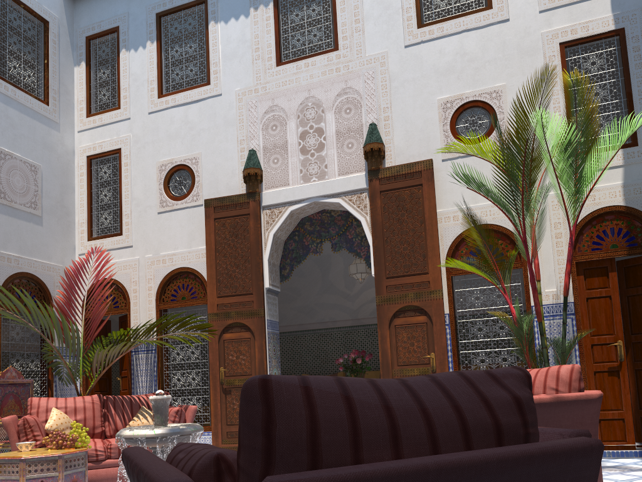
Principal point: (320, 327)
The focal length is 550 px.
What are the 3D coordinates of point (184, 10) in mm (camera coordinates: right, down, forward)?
(-1450, -3373, 5840)

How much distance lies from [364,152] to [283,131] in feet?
2.99

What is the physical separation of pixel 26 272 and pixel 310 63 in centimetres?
344

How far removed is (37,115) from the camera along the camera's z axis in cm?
573

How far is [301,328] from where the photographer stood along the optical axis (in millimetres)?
7565

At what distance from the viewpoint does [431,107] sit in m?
4.81

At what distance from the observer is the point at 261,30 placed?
17.9ft

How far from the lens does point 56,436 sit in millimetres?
3661

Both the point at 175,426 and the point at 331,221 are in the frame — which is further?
the point at 331,221

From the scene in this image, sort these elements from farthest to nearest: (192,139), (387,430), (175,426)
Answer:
(192,139), (175,426), (387,430)

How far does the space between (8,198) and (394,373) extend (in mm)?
4044

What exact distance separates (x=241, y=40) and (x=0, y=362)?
3902 mm

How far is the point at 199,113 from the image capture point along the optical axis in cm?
565

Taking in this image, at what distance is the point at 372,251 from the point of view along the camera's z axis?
4.89 metres

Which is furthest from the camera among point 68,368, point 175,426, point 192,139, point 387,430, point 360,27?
point 192,139

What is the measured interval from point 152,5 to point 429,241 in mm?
4107

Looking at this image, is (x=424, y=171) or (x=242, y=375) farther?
(x=242, y=375)

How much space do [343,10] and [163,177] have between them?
240 cm

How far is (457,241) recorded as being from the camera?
4644 mm

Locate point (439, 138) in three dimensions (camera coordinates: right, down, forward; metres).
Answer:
(1.03, -1.64, 4.77)

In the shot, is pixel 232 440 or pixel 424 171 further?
pixel 232 440

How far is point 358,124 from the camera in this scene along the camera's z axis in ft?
16.5

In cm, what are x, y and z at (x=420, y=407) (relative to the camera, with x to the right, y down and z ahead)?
(16, 12, 86)
